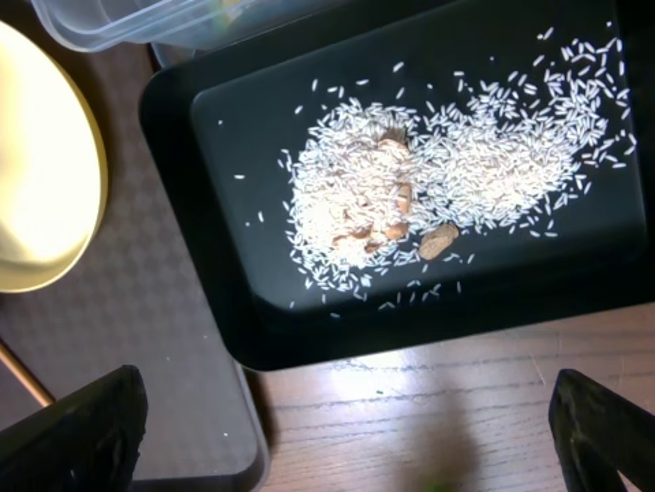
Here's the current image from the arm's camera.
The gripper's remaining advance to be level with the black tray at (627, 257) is 162 millimetres.
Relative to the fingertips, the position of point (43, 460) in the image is lower.
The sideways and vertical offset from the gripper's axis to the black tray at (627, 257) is 167 millimetres right and 44 millimetres down.
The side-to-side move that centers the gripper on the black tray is 167 millimetres right.
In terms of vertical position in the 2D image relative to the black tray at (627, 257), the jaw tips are further down.
